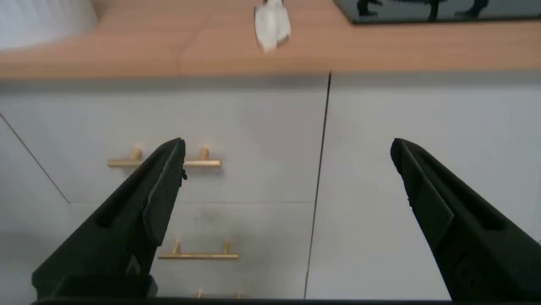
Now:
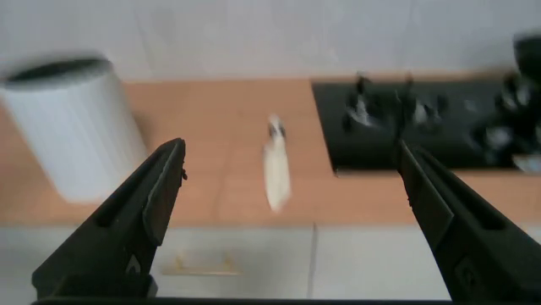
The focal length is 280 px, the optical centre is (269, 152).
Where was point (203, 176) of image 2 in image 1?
[165, 28]
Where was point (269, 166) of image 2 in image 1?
[259, 14]
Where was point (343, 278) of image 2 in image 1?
[359, 185]
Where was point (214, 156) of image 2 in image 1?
[184, 16]
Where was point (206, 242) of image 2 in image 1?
[168, 111]
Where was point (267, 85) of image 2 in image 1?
out of view
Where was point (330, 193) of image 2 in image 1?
[348, 36]
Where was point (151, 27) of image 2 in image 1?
out of view
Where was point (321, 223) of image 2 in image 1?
[336, 64]
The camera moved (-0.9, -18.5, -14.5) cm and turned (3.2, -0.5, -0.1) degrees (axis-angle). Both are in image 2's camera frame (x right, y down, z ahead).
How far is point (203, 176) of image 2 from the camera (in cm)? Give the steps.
Same point in image 1: (165, 28)
Lens distortion: small
Without the rotation = (165, 28) rotated by (-3.2, 0.5, 0.1) degrees = (170, 46)
Shift in y = 46 − 176 = -130 px
Pixels from centre = 46 − 152 = -106 px
Depth = (focal length × move down − pixels from centre × move ahead) ÷ shift = (280 × (-18.5) − (-106) × (-14.5)) ÷ (-130) = (-5180 − 1537) ÷ (-130) = -6717 ÷ (-130) = 51.7 cm
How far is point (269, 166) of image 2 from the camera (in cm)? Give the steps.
Same point in image 1: (259, 14)
Lens distortion: small
Without the rotation = (259, 14) rotated by (-3.2, 0.5, 0.1) degrees = (262, 33)
Shift in y = 33 − 166 = -133 px
Pixels from centre = 33 − 152 = -119 px
Depth = (focal length × move down − pixels from centre × move ahead) ÷ shift = (280 × (-18.5) − (-119) × (-14.5)) ÷ (-133) = (-5180 − 1725.5) ÷ (-133) = -6905.5 ÷ (-133) = 51.9 cm
